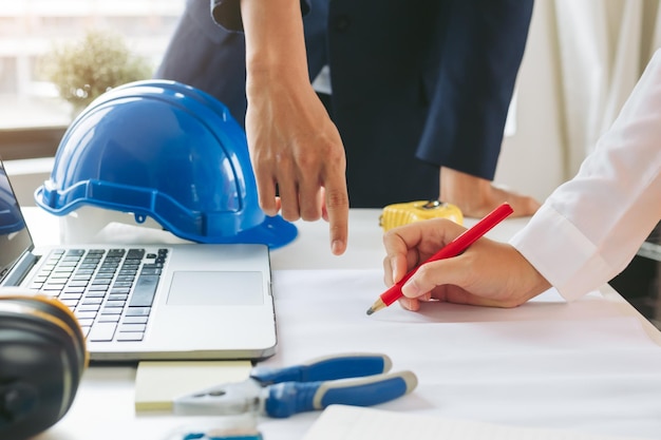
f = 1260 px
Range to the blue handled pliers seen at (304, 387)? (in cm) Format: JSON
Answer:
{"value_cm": 96.5}
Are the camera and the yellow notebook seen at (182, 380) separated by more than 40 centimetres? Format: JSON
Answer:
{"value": true}
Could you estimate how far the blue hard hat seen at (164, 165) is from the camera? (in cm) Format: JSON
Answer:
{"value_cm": 131.4}
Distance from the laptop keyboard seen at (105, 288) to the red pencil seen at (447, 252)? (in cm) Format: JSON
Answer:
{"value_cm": 32.5}
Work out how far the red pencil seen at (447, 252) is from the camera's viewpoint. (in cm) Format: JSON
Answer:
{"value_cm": 120.5}
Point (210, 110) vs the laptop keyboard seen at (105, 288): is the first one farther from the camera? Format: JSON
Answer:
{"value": true}
